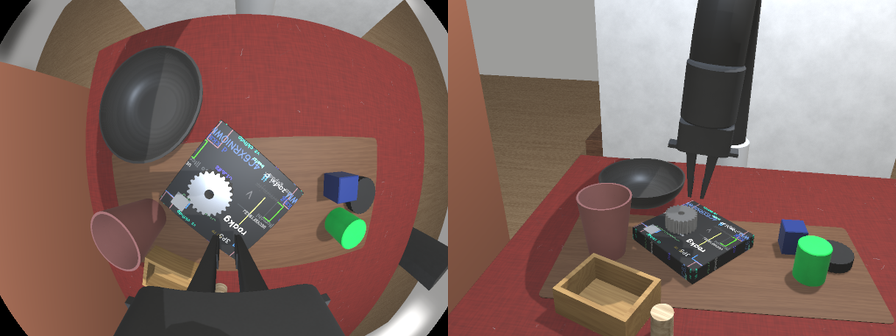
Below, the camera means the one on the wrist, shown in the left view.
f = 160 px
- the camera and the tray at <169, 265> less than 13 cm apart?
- no
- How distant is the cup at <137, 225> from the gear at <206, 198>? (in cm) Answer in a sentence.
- Going straight from the gear at <206, 198> to the cup at <137, 225> covers 8.3 cm.
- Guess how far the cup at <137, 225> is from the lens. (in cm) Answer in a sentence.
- The cup at <137, 225> is at a depth of 15.2 cm.
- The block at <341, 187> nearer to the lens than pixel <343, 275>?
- yes
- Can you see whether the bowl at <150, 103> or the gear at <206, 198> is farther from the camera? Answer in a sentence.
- Out of the bowl at <150, 103> and the gear at <206, 198>, the one further from the camera is the bowl.
